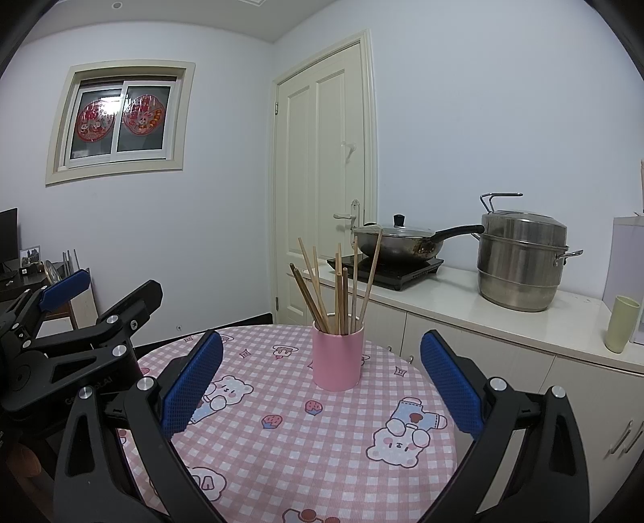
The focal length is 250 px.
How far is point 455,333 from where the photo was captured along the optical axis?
0.472m

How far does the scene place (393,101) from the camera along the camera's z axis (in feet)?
3.214

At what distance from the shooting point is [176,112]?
1.288 m

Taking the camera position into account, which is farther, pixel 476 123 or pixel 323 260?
pixel 323 260

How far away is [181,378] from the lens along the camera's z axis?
7.3 cm

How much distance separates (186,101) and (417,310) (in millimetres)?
1855

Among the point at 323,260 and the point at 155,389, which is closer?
the point at 155,389

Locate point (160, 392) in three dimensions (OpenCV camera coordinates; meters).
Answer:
(-0.056, 0.045, 0.064)

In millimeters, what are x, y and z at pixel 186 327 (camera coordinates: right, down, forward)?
(-979, 478, 1584)

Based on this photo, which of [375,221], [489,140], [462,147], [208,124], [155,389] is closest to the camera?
[155,389]

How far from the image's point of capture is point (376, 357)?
18.06 inches

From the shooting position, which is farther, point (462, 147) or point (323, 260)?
point (323, 260)

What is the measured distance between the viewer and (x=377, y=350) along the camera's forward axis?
48.2cm

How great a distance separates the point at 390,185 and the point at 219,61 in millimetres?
1642

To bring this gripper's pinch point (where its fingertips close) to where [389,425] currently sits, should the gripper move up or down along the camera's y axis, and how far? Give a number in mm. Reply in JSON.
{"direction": "down", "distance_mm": 190}

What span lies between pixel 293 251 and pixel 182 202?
0.850 m

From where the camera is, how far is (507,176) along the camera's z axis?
2.264 ft

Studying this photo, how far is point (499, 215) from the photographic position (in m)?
0.506

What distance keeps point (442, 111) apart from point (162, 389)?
1168 millimetres

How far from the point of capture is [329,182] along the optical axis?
1377mm

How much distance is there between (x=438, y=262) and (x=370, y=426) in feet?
2.185

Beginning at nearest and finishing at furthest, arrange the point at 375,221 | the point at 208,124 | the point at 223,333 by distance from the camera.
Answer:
the point at 223,333, the point at 375,221, the point at 208,124

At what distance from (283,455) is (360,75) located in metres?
1.534

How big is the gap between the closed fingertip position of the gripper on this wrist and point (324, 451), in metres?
0.228

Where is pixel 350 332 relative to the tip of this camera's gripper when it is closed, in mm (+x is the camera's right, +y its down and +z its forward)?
(48, 82, 277)

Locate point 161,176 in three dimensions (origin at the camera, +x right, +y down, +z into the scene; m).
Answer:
(-1.046, -0.556, 1.314)

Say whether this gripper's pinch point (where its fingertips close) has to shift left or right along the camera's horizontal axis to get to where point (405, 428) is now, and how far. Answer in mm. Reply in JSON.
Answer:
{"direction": "right", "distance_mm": 115}
